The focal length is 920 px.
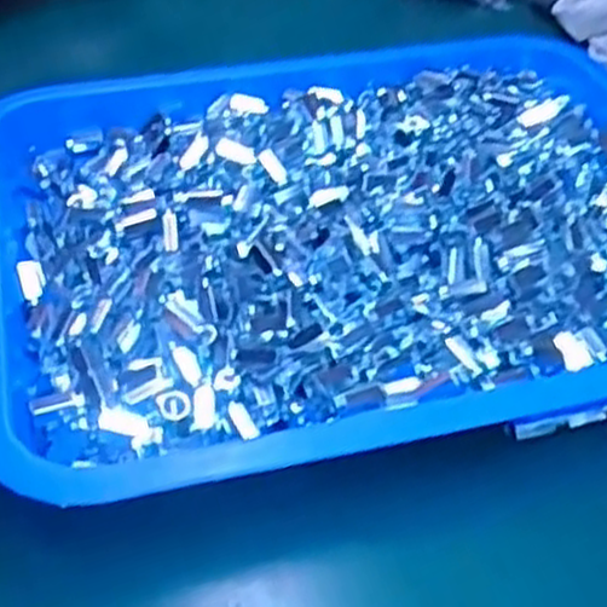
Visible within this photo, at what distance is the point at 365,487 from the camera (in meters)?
0.371

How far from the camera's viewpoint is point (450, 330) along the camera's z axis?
41.5 cm

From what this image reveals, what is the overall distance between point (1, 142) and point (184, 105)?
111 millimetres

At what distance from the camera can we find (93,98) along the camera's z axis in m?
0.535

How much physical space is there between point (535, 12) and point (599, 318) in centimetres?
38.8

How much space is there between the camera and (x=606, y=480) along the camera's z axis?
37.9 cm

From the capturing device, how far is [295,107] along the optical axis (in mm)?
514

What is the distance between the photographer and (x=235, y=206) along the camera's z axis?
455mm

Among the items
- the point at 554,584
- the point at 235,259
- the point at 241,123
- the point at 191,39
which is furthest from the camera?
the point at 191,39

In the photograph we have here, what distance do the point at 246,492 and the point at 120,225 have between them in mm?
152

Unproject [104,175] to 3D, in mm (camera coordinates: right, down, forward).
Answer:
(-108, -69, 492)

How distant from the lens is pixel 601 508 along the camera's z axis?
0.369m

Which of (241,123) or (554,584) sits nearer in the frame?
(554,584)

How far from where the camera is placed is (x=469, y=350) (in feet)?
1.318

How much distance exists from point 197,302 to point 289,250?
0.049 metres

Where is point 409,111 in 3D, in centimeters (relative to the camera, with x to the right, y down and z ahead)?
(6.2, -11.2, 53.6)

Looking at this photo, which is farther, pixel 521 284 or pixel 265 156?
pixel 265 156

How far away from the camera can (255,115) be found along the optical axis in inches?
20.97

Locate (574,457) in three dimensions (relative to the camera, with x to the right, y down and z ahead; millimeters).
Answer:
(110, 62, 388)

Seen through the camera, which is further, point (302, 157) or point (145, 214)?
point (302, 157)

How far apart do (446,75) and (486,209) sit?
0.444ft

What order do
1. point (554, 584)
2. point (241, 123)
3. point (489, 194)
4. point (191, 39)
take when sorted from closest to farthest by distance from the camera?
point (554, 584) → point (489, 194) → point (241, 123) → point (191, 39)
